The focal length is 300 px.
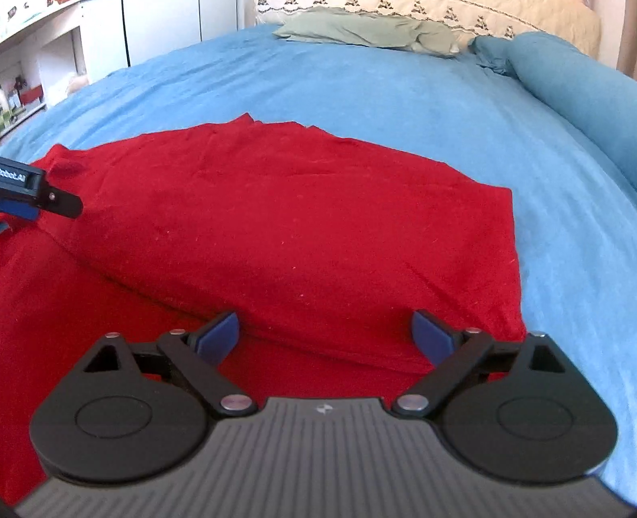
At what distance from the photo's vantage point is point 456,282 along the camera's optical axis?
155mm

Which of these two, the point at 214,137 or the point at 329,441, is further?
the point at 214,137

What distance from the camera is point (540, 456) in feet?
0.11

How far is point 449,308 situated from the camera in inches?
5.76

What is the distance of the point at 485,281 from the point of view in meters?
0.16

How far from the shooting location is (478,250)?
0.17 meters

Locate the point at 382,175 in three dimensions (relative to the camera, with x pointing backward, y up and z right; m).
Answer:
(-0.217, 0.063, 0.048)

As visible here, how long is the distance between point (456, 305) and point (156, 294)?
16.6cm

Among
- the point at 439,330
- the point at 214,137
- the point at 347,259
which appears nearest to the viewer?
the point at 439,330

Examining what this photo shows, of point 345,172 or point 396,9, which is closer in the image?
point 345,172

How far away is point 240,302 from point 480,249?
148mm

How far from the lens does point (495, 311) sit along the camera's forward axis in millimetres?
144

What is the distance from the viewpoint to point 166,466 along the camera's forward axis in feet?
0.12

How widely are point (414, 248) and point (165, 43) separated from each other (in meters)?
1.20

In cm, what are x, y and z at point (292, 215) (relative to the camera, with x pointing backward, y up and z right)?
(-18.6, 2.7, -1.6)

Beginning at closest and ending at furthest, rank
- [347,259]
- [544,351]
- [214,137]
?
[544,351], [347,259], [214,137]

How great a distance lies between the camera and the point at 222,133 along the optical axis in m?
0.28

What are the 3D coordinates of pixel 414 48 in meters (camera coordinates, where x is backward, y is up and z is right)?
(-0.796, 0.713, 0.324)

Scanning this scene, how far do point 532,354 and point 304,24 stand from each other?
3.999 ft

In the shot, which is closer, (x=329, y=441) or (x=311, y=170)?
(x=329, y=441)

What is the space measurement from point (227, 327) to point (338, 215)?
101mm

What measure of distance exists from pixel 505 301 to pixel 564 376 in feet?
0.34

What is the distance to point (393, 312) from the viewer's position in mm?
146
